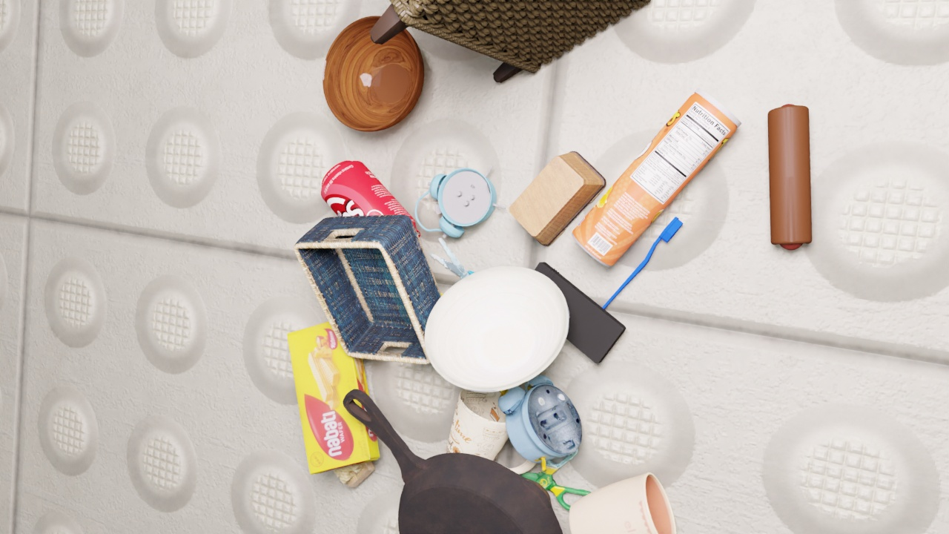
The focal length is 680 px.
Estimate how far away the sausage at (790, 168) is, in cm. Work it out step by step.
Edges: (788, 104), (791, 249)
Physical span across the line of sight ≈ 15.4 cm
Apparent span = sqrt((791 - 788)^2 + (249 - 104)^2) = 145 px
Distance from the camera = focal length * physical span / apparent span = 680 * 15.4 / 145 = 72.2 cm
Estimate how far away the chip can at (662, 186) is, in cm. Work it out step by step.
Edges: (719, 106), (588, 254)
Physical span across the line of sight ≈ 22.3 cm
Apparent span = sqrt((719 - 588)^2 + (254 - 106)^2) = 198 px
Distance from the camera = focal length * physical span / apparent span = 680 * 22.3 / 198 = 76.6 cm
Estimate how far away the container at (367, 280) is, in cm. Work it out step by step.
Edges: (367, 216), (367, 359)
Physical span across the line of sight ≈ 18.3 cm
Apparent span = 359 - 216 = 143 px
Distance from the camera = focal length * physical span / apparent span = 680 * 18.3 / 143 = 87.0 cm
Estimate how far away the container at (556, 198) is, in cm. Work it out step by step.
Edges: (588, 162), (524, 229)
Physical span across the line of sight ≈ 11.2 cm
Apparent span = sqrt((588 - 524)^2 + (229 - 162)^2) = 93 px
Distance from the camera = focal length * physical span / apparent span = 680 * 11.2 / 93 = 81.9 cm
